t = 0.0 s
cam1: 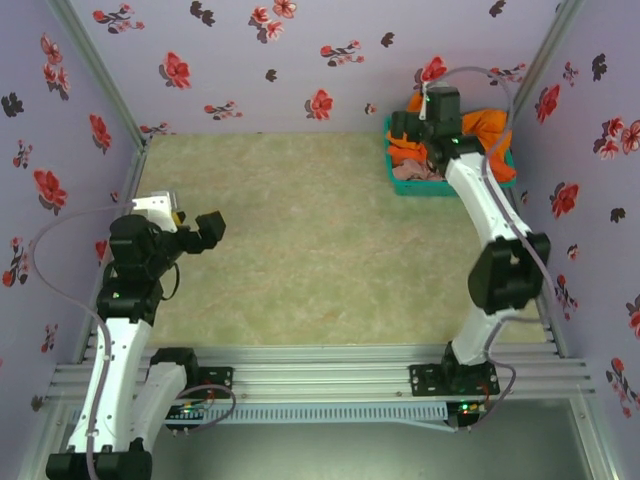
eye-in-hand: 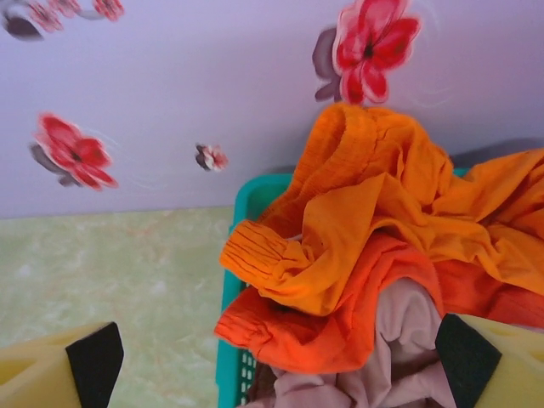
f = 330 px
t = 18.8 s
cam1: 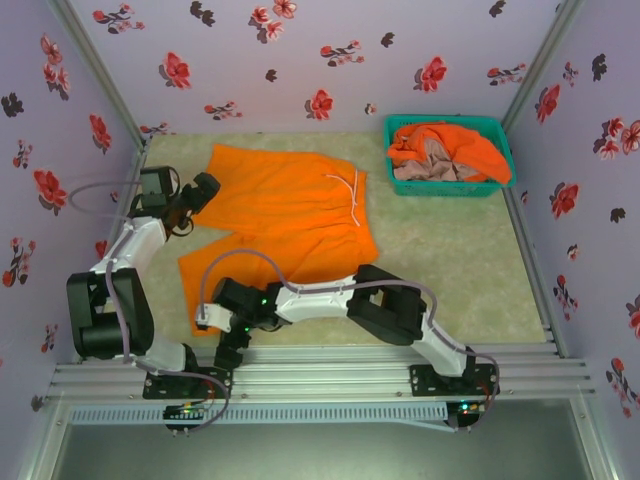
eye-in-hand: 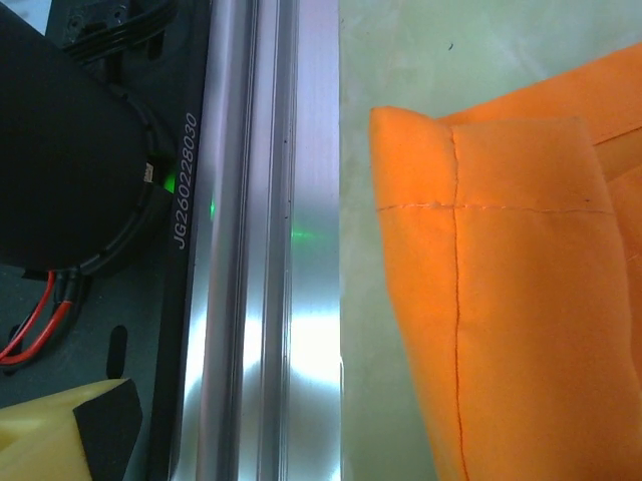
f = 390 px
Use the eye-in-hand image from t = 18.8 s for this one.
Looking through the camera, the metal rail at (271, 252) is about thirteen centimetres away.
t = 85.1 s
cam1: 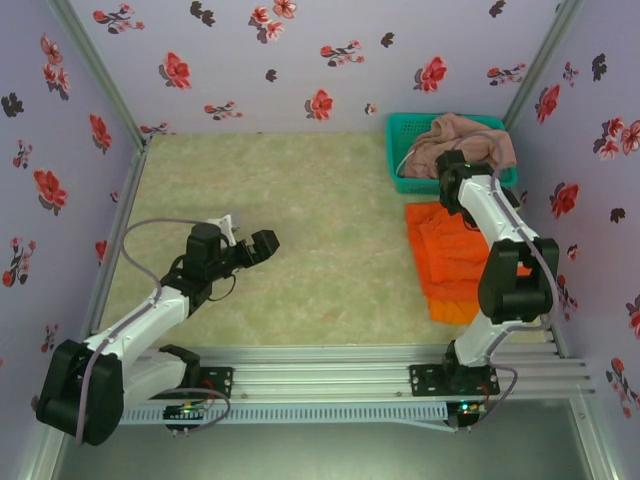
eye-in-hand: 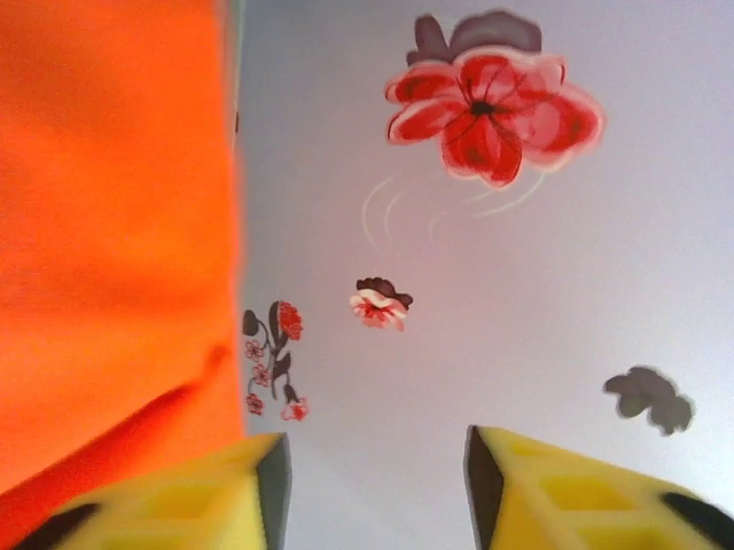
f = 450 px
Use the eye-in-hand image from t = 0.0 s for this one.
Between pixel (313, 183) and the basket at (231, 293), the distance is thirteen centimetres.
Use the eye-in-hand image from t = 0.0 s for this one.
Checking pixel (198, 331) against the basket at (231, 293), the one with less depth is the basket at (231, 293).
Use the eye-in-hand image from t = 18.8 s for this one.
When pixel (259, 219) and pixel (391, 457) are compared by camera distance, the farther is pixel (259, 219).
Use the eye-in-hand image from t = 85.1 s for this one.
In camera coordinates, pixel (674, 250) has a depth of twenty-one centimetres.
